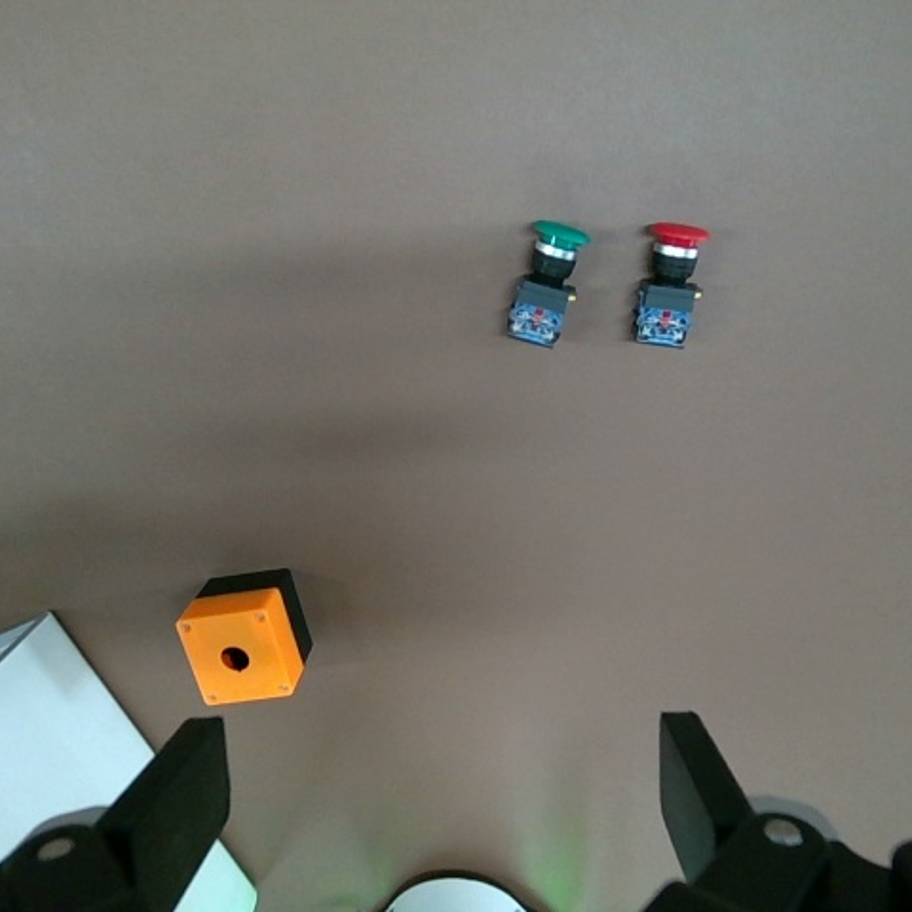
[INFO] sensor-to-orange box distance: 549 millimetres
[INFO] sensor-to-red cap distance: 473 millimetres
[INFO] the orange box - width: 91 millimetres
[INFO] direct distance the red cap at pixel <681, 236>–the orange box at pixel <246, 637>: 420 millimetres
